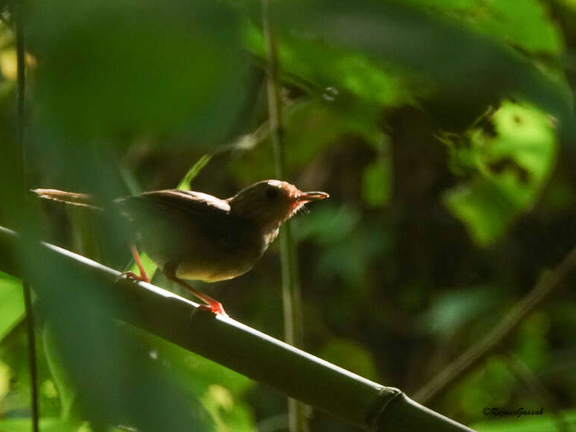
### Tell me how far into the scene the brown bird at pixel (x=202, y=229) sits, measured from the camera. Use inches.
24.9 inches

### Would you say the green leaf at pixel (x=503, y=171) is behind pixel (x=59, y=43), depth-wise, from the camera's view?
yes

### Depth estimate for pixel (x=104, y=173), please. Use inches.
11.3 inches

### Tell me the distance from the camera to pixel (x=122, y=116). Use inches.
11.1 inches

### What's the distance from my viewpoint to pixel (x=336, y=1) in inches?
11.3 inches

